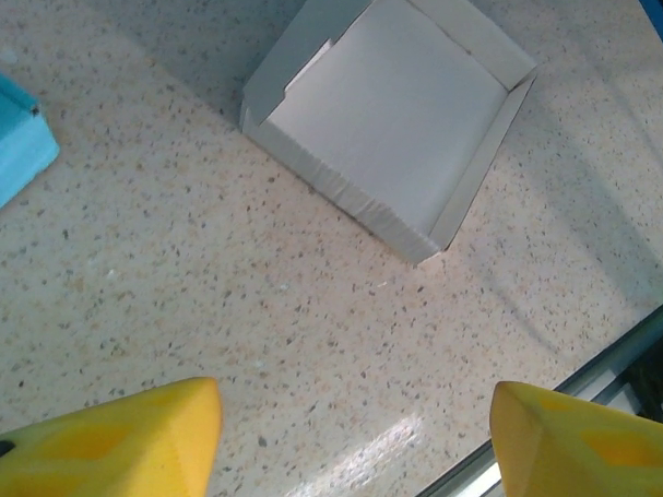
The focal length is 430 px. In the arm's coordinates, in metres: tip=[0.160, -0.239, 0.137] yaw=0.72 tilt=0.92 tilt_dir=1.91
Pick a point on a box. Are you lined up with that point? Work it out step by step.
Box: pixel (387, 95)
Spot straight below the gripper: (238, 402)
Gap right in the image ≈ 0.081 m
Gap up in the image ≈ 0.203 m
Image right, in the arm's axes = (cos(yaw), sin(yaw)) = (cos(0.72), sin(0.72)) = (0.752, 0.659)
Image up, in the arm's axes = (-sin(yaw), cos(yaw)) = (-0.659, 0.752)
Move = gap right · image right + gap up · image up = 0.081 · (0.752, 0.659) + 0.203 · (-0.659, 0.752) = (-0.073, 0.206) m
New position = tip + move = (0.160, -0.239) + (-0.073, 0.206) = (0.087, -0.033) m
Length of the move = √((-0.073)² + 0.206²) = 0.219 m
Lined up (within 0.02 m)? 0.219 ≥ 0.02, so no
